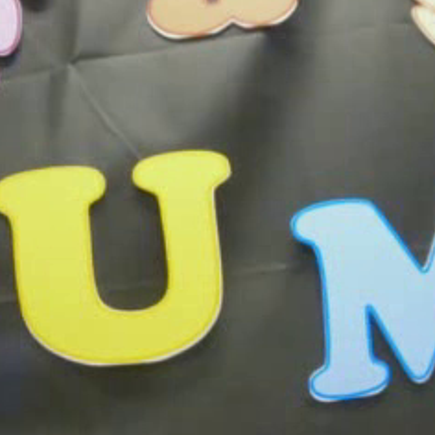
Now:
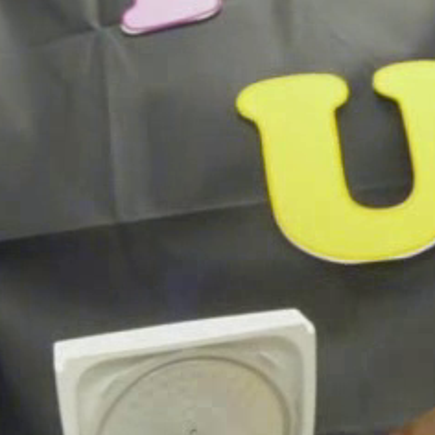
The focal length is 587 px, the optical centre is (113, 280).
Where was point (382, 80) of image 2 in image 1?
[143, 172]
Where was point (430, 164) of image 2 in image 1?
[186, 264]
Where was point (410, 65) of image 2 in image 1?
[176, 155]
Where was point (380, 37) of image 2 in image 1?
[151, 124]
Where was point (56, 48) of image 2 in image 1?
out of view
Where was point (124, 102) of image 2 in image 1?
out of view
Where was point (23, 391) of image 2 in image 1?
out of view
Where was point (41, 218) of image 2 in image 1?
out of view
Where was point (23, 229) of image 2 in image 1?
out of view
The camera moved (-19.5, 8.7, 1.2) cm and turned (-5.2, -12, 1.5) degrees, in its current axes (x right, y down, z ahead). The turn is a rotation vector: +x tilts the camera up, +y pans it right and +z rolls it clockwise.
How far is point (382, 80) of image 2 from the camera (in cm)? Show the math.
Same point in image 1: (143, 172)
Lens distortion: too large to triangulate
Depth: about 77.3 cm
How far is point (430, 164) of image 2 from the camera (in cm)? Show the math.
Same point in image 1: (186, 264)
Lens distortion: too large to triangulate
Depth: about 75.1 cm
